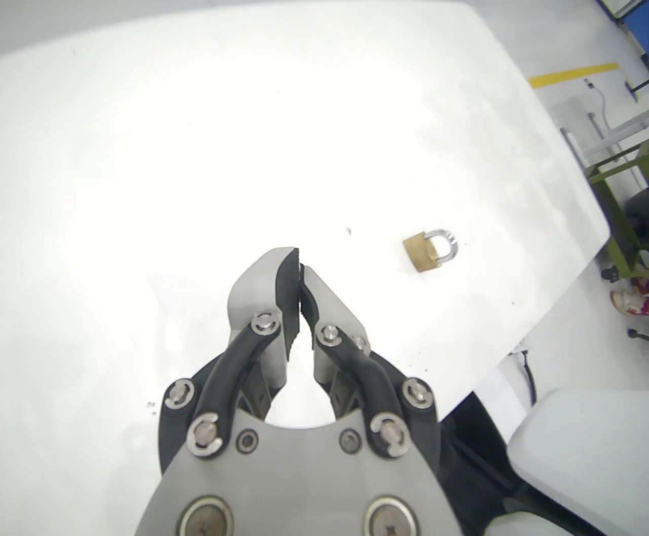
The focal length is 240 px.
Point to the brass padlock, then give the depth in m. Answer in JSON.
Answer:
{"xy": [423, 252], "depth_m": 0.280}

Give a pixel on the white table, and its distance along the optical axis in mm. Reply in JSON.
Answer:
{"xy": [177, 152], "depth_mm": 250}

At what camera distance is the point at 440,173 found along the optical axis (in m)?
0.345

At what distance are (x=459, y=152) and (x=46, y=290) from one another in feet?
1.751

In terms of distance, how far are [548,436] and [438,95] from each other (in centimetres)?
49.4

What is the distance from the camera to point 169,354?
0.215 meters

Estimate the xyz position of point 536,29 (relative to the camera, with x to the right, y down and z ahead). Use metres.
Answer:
(2.092, -2.201, 1.870)

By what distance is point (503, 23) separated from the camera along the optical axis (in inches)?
67.11

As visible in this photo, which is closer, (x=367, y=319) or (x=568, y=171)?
(x=367, y=319)

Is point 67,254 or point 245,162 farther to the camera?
point 245,162

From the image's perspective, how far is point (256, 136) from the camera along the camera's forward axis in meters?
0.277

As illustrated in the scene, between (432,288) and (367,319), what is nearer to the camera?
(367,319)

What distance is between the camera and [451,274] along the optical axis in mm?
317

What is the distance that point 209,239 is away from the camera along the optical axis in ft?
0.795

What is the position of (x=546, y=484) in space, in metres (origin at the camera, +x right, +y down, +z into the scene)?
(0.250, 0.223, 0.219)

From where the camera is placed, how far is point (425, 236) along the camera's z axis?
27.3 cm

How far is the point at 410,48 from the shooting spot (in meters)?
0.380

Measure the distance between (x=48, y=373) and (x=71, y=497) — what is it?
105 millimetres

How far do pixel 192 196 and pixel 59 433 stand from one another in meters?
0.239
